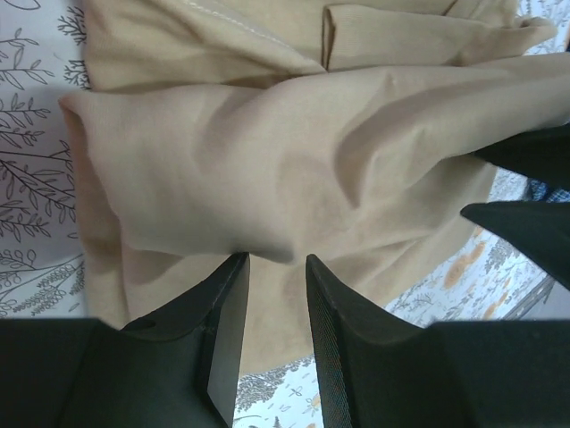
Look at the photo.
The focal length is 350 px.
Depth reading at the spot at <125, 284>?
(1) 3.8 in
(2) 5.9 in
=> (2)
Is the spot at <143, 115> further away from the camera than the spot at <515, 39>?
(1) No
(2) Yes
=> (1)
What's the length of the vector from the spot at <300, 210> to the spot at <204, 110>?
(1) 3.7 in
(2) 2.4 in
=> (2)
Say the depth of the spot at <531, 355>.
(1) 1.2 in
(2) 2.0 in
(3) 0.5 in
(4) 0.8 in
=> (1)
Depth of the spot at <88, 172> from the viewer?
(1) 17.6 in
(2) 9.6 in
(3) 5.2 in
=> (3)
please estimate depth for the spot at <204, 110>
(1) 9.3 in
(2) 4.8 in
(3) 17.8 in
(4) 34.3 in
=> (2)
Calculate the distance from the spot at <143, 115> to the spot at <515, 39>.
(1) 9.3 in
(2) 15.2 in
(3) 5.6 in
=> (1)
